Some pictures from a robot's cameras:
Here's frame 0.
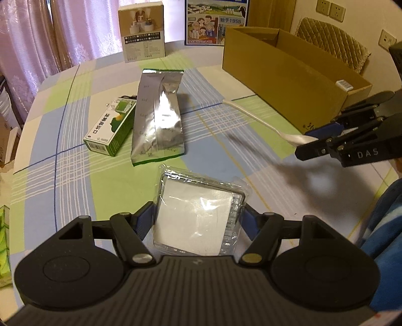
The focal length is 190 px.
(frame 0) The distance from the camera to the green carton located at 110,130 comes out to 28.2cm.
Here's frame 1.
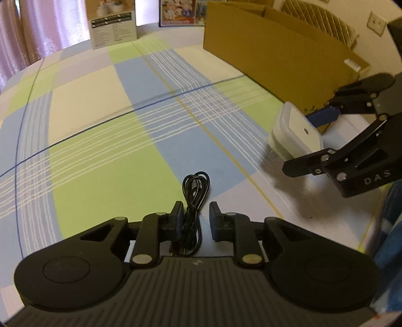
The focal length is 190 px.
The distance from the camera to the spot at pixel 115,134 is 23.4cm.
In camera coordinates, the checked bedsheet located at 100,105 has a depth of 26.4cm.
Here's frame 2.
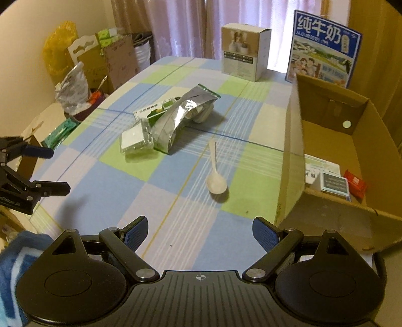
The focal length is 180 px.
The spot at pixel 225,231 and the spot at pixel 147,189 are 15.7cm apart.
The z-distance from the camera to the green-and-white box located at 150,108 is 44.4cm.
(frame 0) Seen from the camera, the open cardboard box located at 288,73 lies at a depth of 29.5cm.
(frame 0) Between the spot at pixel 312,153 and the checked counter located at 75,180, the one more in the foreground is the spot at pixel 312,153.
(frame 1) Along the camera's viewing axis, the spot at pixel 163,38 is 43.3cm out.
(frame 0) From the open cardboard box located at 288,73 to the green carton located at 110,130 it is 33.4cm.
